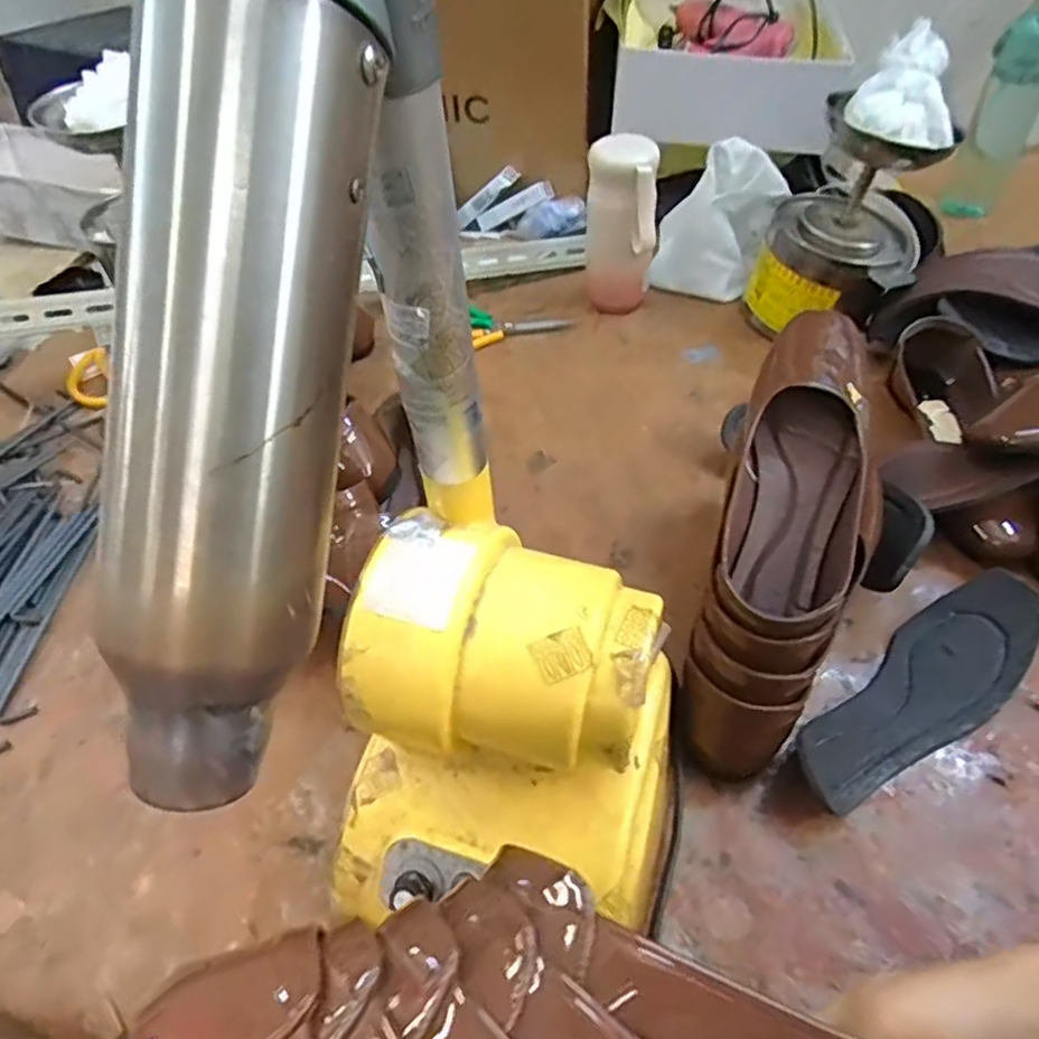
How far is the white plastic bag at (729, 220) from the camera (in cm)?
81.8
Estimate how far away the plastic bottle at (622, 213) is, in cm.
77.4
